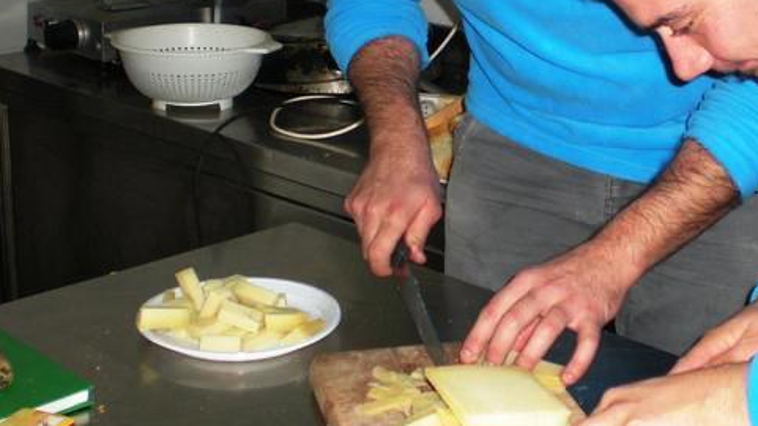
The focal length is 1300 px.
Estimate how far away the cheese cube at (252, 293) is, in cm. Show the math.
Edges: (230, 283), (278, 304)
Actual size ≈ 5.9 cm
Size in pixels = √((278 - 230)² + (304 - 283)²) = 52 px
Distance from the camera = focal length × actual size / size in pixels = 1300 × 5.9 / 52 = 147.5 cm
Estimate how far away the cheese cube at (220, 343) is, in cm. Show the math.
Edges: (198, 342), (242, 343)
Actual size ≈ 4.6 cm
Size in pixels = √((242 - 198)² + (343 - 342)²) = 44 px
Distance from the camera = focal length × actual size / size in pixels = 1300 × 4.6 / 44 = 135.9 cm
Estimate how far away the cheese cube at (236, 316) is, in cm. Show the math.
Edges: (218, 310), (260, 326)
Actual size ≈ 4.8 cm
Size in pixels = √((260 - 218)² + (326 - 310)²) = 45 px
Distance from the camera = focal length × actual size / size in pixels = 1300 × 4.8 / 45 = 138.7 cm
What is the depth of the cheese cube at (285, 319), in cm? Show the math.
Edges: (263, 321), (307, 321)
Actual size ≈ 4.8 cm
Size in pixels = 307 - 263 = 44 px
Distance from the camera = focal length × actual size / size in pixels = 1300 × 4.8 / 44 = 141.8 cm
